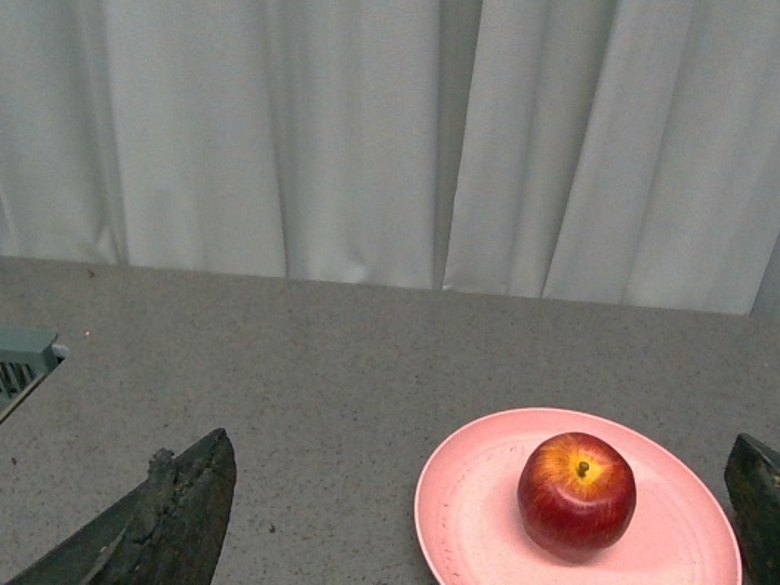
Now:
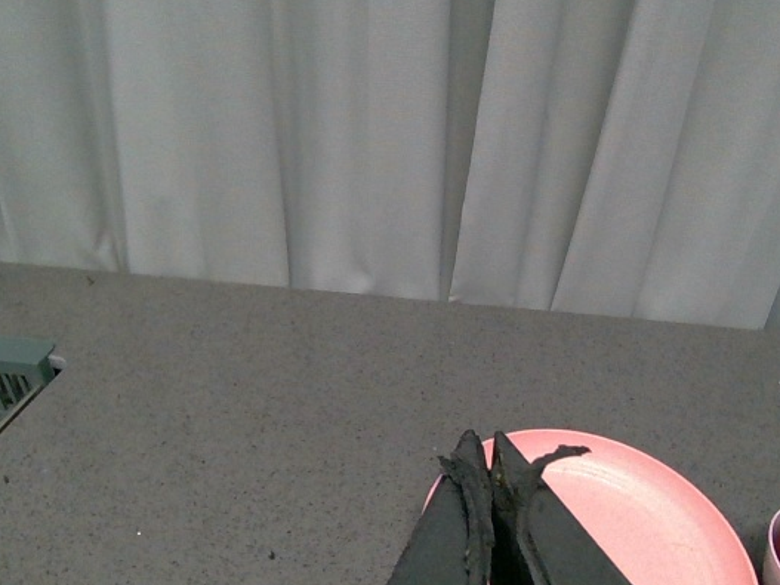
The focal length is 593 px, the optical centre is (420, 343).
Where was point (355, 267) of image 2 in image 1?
[351, 257]
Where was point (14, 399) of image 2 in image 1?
[18, 387]
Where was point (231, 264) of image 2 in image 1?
[229, 256]
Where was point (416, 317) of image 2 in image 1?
[411, 306]
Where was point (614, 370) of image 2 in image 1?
[604, 354]
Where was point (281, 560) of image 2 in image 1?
[282, 533]
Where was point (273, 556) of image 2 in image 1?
[273, 529]
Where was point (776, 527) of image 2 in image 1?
hidden
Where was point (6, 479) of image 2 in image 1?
[14, 460]
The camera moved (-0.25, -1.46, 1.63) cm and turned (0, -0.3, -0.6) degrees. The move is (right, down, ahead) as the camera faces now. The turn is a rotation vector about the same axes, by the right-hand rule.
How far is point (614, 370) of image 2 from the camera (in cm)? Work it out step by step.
Match in image 1: (604, 354)
Lens distortion: small
Without the rotation = (604, 354) rotated by (0, 0.3, 0.6) degrees = (607, 356)
Shift in y = 356 - 370 = -14 px
Pixels from centre = 356 - 343 = 13 px
Depth = (focal length · move down - pixels from centre · move ahead) / shift = (593 · (-1.46) - 13 · 1.63) / (-14) = (-865.78 - 21.19) / (-14) = -886.97 / (-14) = 63.4 cm
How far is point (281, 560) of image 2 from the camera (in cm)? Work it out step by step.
Match in image 1: (282, 533)
Lens distortion: small
Without the rotation = (282, 533) rotated by (0, 0.3, 0.6) degrees = (283, 531)
Shift in y = 531 - 560 = -29 px
Pixels from centre = 531 - 343 = 188 px
Depth = (focal length · move down - pixels from centre · move ahead) / shift = (593 · (-1.46) - 188 · 1.63) / (-29) = (-865.78 - 306.44) / (-29) = -1172.22 / (-29) = 40.4 cm
